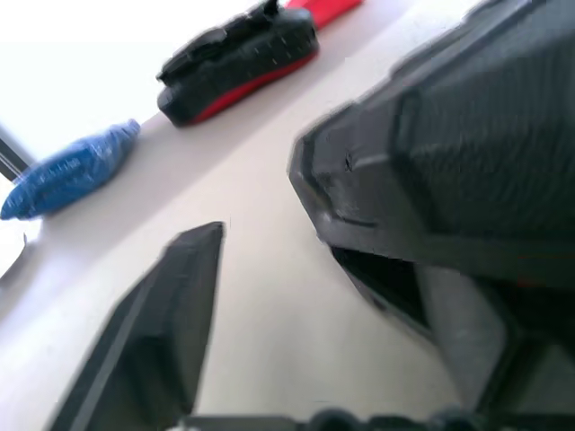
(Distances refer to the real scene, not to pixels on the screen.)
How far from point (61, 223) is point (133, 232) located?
0.14 meters

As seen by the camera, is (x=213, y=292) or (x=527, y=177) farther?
(x=213, y=292)

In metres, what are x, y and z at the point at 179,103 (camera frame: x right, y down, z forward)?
(-0.112, -0.119, 0.368)

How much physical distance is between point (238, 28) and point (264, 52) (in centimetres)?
3.4

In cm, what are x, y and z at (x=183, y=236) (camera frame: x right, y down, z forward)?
(-2.7, 0.5, 9.4)

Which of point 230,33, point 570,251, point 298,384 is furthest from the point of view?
point 230,33

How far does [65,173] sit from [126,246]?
16.9 cm

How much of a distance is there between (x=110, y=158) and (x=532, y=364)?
368mm

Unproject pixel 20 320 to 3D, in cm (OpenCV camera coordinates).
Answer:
(-17.5, 6.8, 22.9)

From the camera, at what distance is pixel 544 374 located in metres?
0.06

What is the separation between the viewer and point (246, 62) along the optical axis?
348mm

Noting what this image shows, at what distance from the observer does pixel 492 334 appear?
0.07m

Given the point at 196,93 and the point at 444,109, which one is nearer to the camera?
the point at 444,109

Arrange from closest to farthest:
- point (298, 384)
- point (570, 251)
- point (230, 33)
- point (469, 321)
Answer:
1. point (570, 251)
2. point (469, 321)
3. point (298, 384)
4. point (230, 33)

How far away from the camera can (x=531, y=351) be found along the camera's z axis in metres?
0.06

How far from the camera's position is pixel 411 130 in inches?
2.74

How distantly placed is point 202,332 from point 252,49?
32.6cm

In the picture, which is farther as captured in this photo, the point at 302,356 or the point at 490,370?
the point at 302,356

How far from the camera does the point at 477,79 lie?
0.06 metres

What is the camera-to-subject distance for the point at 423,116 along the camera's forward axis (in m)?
0.07

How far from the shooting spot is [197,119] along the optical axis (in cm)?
37.4

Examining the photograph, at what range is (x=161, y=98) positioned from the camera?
15.45 inches

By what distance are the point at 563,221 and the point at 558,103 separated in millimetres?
18
